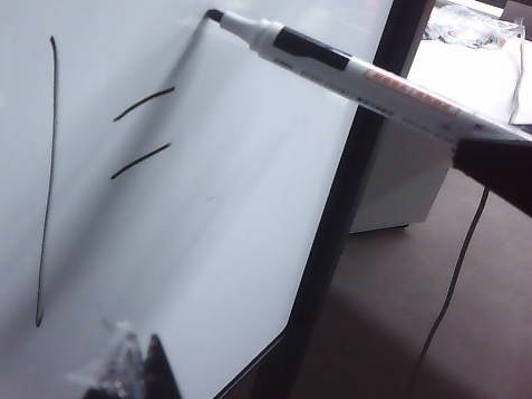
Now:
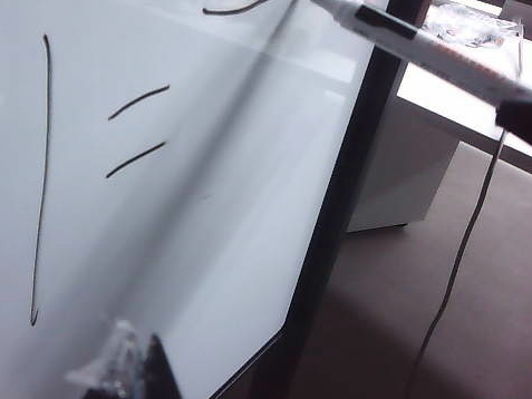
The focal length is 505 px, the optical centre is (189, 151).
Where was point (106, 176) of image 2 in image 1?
[111, 177]
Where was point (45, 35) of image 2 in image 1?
[52, 36]
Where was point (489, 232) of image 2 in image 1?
[490, 233]
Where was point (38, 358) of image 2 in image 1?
[42, 359]
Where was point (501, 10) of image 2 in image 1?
[502, 11]
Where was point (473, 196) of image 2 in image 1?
[474, 198]
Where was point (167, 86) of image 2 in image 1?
[173, 87]
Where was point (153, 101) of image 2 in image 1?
[158, 102]
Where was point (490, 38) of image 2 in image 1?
[491, 39]
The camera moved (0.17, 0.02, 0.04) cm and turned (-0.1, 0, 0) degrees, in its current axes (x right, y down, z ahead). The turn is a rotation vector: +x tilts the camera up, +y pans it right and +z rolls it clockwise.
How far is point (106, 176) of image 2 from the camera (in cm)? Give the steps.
Same point in image 1: (111, 177)
Lens distortion: small
Corrected for the turn = (111, 177) rotated by (0.1, 0, 0) degrees = (111, 176)
Disparity in x = 111 - 106 = 5 px, too small to triangulate
Estimated depth ≈ 20.8 cm
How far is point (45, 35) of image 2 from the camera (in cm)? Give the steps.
Same point in image 1: (52, 36)
Lens distortion: small
Corrected for the turn = (52, 36) rotated by (0.1, 0, 0) degrees = (52, 35)
Disparity in x = 52 - 45 = 7 px, too small to triangulate
Estimated depth ≈ 15.6 cm
